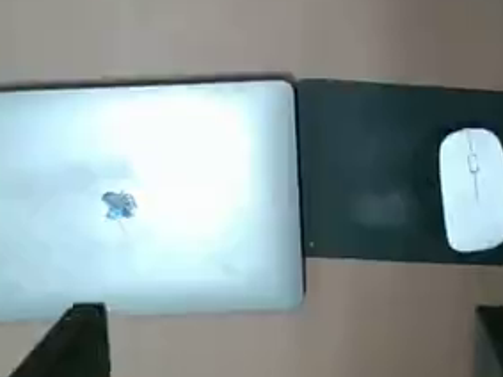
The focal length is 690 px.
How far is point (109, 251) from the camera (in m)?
0.606
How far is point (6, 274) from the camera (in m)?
0.608
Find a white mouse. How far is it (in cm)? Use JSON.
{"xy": [473, 159], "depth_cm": 58.2}
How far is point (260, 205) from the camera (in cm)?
60.0
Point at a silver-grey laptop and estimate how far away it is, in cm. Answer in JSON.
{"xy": [128, 198], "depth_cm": 59.5}
